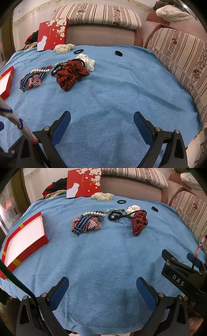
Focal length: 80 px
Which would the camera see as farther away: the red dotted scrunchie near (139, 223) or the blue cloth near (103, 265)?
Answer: The red dotted scrunchie
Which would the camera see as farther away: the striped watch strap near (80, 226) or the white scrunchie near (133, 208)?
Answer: The white scrunchie
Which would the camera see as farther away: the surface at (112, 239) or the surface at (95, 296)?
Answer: The surface at (112, 239)
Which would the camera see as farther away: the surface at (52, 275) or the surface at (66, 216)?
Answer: The surface at (66, 216)
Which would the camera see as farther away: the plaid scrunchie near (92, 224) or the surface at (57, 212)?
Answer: The surface at (57, 212)
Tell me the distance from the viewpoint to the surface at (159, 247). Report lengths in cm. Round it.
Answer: 19 cm
